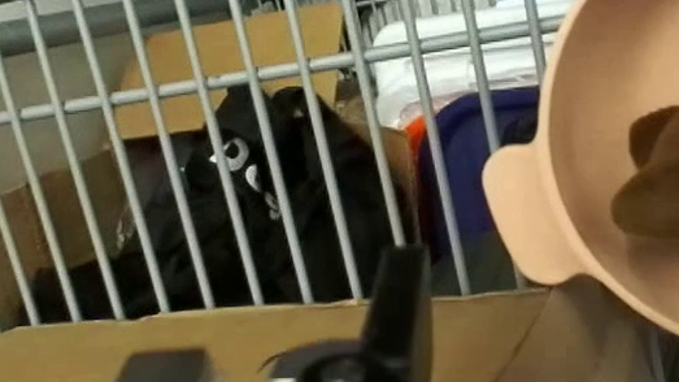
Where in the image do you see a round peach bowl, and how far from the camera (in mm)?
[590,31], 230 mm

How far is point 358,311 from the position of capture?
12.10 inches

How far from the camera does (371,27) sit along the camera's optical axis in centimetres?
103.0

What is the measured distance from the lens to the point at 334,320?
0.307m

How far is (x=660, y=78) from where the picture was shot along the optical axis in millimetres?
247

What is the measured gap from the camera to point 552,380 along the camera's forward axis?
0.739 ft

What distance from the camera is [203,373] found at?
0.384ft

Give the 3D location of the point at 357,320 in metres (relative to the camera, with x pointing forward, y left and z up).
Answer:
(0.300, -0.006, -0.040)

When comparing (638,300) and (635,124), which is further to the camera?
(635,124)

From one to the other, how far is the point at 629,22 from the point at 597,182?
0.143ft

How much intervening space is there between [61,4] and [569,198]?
645 mm

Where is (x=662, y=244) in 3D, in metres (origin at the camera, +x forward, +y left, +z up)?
(0.242, -0.085, -0.014)

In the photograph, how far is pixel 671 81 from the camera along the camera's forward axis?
24.6 cm

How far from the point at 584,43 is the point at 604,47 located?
0.037 ft

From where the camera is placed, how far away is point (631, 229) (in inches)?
8.65
